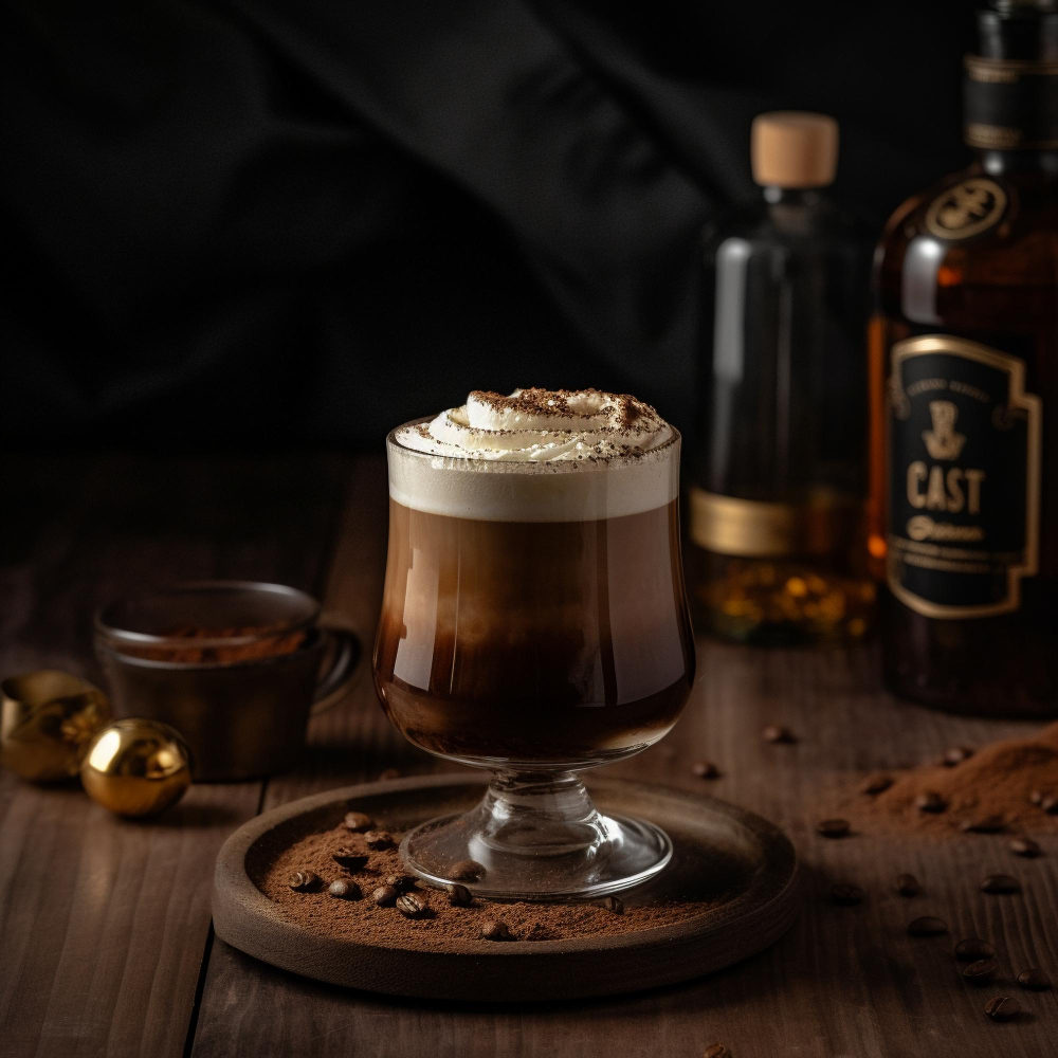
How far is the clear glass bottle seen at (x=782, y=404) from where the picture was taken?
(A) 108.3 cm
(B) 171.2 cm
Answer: A
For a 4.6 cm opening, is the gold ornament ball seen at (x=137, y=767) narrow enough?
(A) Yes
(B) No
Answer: A
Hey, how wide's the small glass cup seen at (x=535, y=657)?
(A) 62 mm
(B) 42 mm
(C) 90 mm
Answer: C
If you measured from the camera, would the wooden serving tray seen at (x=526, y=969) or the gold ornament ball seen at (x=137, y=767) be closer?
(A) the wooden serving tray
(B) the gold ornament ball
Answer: A
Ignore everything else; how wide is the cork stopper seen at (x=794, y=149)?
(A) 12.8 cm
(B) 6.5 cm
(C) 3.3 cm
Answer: C
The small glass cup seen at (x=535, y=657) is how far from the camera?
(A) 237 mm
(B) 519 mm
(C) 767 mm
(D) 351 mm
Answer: C
